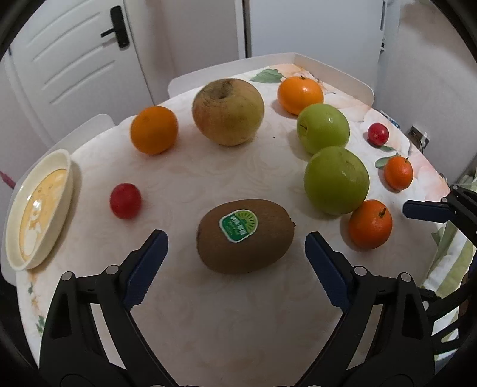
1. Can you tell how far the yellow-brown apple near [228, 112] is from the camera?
6 inches
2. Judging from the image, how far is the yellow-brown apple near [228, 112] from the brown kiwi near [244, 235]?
4 inches
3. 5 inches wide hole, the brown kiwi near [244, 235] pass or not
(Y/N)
Y
